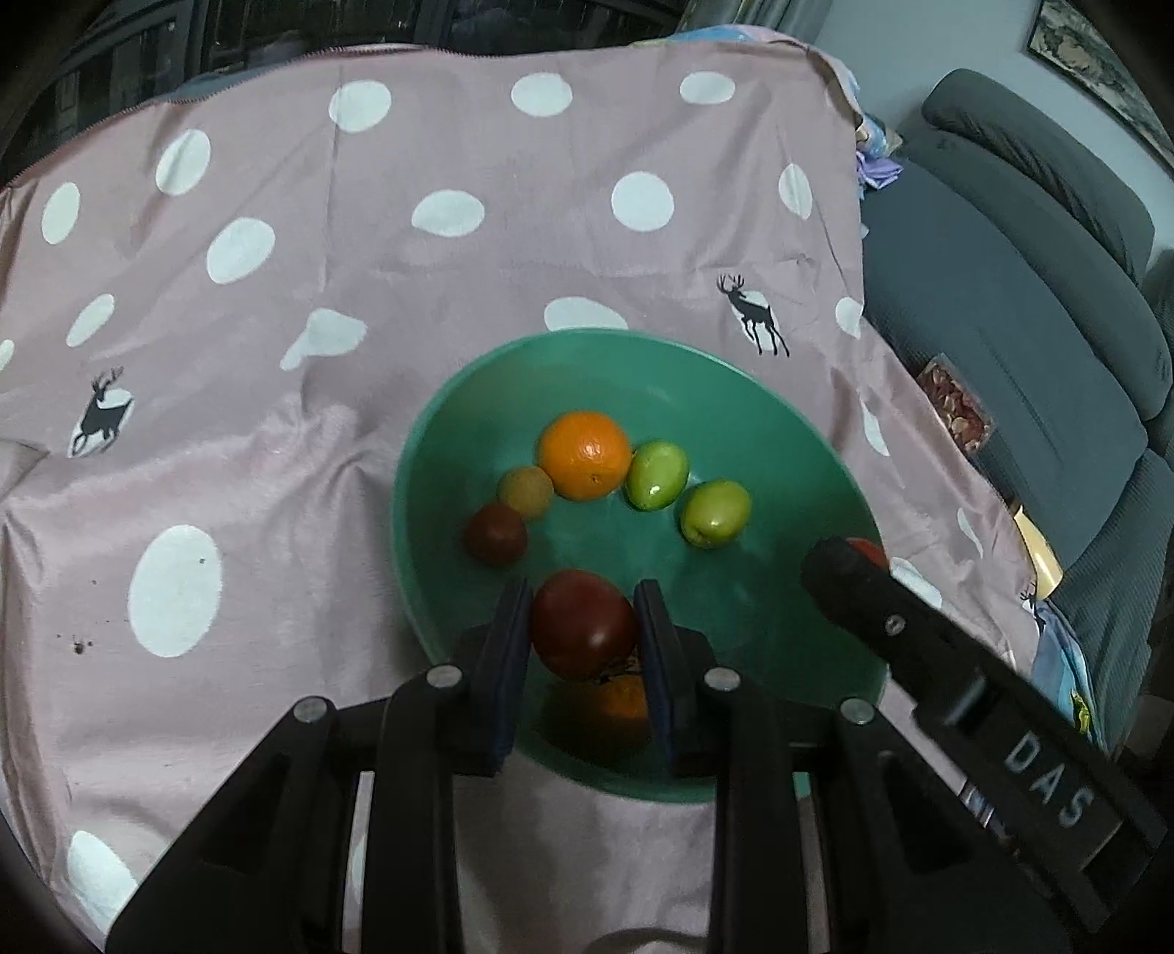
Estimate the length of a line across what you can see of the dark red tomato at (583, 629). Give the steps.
Actual span ~ 2.7 cm
Endpoints: (550, 577), (607, 665)
Apparent span = sqrt((607 - 550)**2 + (665 - 577)**2) = 105 px
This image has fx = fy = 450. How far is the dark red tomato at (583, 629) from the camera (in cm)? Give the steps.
Distance from the camera = focal length * actual span / apparent span = 450 * 2.7 / 105 = 11.6 cm
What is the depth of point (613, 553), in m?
0.228
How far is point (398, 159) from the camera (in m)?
0.326
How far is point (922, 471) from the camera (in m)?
0.402
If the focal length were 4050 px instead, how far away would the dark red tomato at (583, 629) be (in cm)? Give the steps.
Distance from the camera = focal length * actual span / apparent span = 4050 * 2.7 / 105 = 104.1 cm
